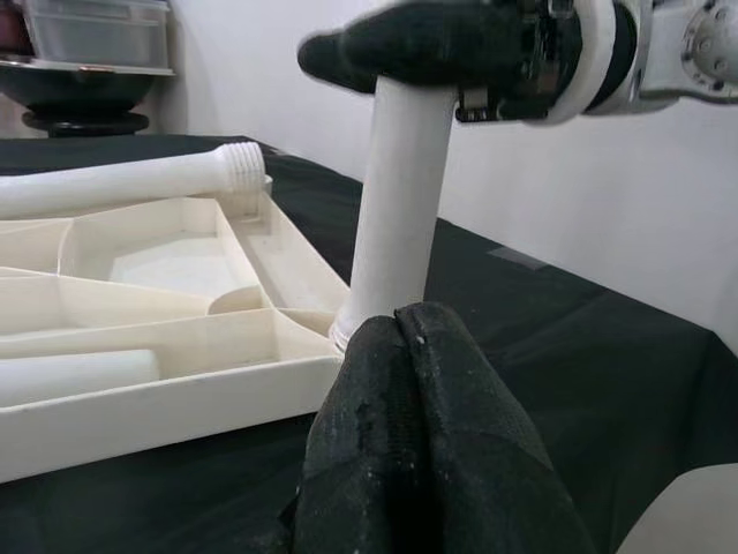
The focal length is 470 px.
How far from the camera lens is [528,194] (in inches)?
18.67

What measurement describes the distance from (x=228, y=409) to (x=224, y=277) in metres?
0.157

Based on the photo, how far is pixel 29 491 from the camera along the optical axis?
0.173 m

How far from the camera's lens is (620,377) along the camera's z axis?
12.54 inches

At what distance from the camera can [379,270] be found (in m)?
0.218

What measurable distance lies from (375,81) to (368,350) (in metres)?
0.145

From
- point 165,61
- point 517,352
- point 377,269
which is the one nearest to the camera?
point 377,269

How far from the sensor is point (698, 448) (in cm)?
31.0

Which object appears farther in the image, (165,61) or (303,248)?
(165,61)

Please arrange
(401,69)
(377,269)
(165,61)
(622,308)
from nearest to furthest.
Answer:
(401,69) → (377,269) → (622,308) → (165,61)

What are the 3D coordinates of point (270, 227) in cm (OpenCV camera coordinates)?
(-9.2, -4.3, 40.8)

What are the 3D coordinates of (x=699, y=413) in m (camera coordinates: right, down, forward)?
(0.230, 0.097, 0.330)

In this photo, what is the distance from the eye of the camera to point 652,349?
0.359m

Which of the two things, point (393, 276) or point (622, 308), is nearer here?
point (393, 276)

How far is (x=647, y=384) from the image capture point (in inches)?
12.57

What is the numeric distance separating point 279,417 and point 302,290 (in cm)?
13.4

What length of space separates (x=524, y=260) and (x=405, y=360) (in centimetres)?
44.0

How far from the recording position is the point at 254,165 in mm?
401

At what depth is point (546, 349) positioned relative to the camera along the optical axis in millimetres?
337

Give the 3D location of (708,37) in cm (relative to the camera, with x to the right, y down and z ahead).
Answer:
(14.0, -10.1, 19.5)

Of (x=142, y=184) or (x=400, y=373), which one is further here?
(x=142, y=184)

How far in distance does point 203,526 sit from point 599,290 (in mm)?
391

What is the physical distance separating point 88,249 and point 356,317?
0.772 feet
